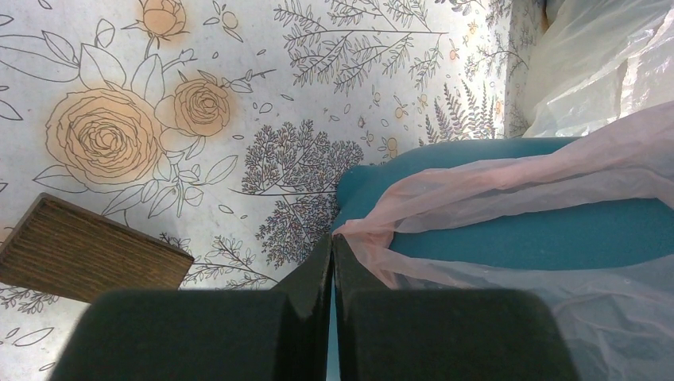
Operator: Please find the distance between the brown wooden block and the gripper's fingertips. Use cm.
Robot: About 9.7 centimeters.
